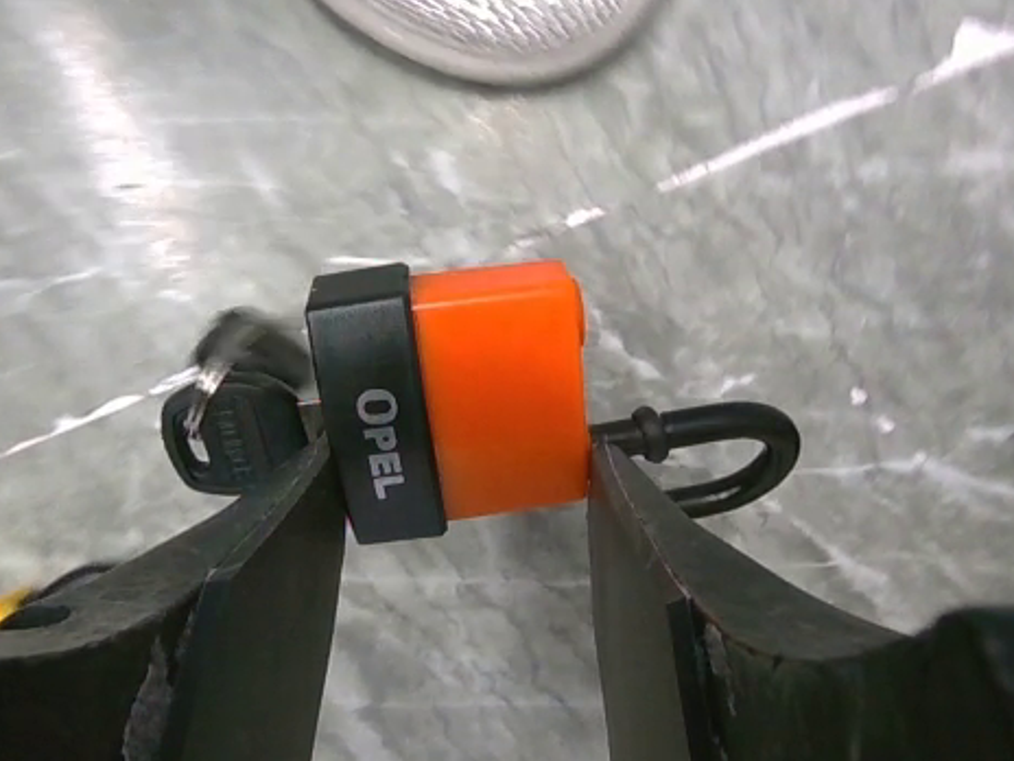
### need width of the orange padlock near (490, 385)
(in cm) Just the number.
2.4

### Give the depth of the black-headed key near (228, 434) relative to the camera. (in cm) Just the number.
14.2

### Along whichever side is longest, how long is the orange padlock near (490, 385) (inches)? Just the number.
1.6

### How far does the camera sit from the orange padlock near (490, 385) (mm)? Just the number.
131

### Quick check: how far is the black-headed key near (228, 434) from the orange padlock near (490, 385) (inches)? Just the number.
1.8

